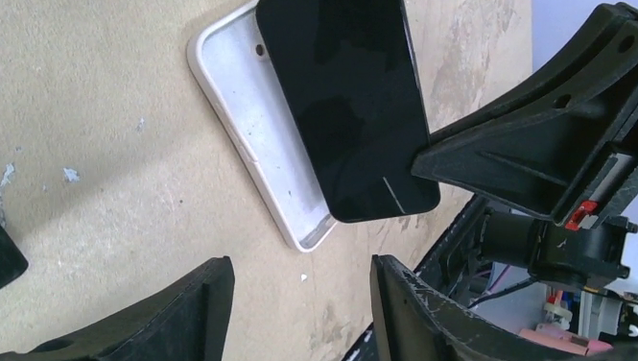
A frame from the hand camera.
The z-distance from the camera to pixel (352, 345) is 0.345 metres.
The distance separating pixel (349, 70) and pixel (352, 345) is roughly 0.237 metres.
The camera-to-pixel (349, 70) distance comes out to 0.211 metres.
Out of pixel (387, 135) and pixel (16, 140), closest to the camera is pixel (16, 140).
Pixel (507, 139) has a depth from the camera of 0.211 metres.
